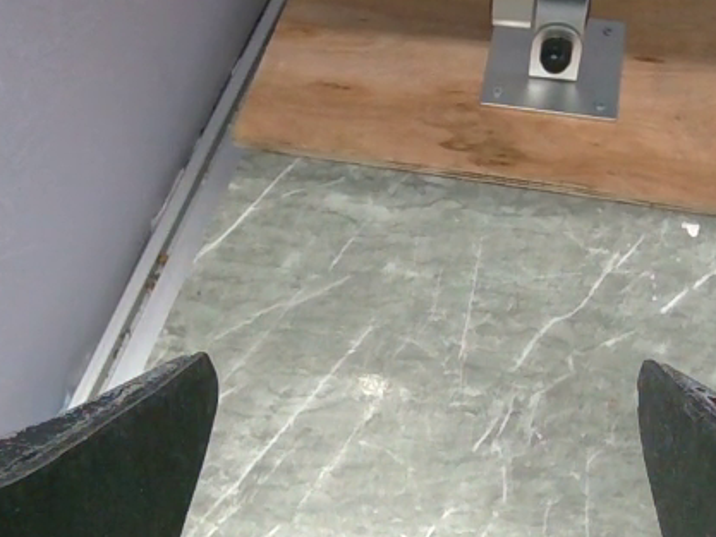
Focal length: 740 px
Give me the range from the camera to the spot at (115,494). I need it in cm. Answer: 11.2 cm
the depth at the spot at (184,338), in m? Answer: 0.489 m
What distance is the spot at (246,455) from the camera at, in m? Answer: 0.445 m
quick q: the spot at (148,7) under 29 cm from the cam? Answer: no
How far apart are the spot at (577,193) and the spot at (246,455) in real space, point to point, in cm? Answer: 27.6 cm
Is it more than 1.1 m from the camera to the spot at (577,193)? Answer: no
